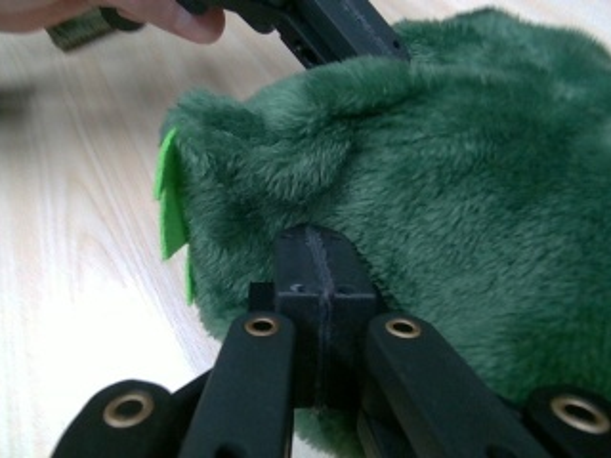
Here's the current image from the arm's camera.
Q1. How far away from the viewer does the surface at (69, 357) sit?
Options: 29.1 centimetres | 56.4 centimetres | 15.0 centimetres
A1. 15.0 centimetres

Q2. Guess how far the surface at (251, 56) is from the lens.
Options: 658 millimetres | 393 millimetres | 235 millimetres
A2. 235 millimetres

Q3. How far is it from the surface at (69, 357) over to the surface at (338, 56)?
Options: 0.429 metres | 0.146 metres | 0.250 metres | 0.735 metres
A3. 0.146 metres

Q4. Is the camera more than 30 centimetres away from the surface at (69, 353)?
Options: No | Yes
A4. No

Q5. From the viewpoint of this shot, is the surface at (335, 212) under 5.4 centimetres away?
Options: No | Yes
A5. No

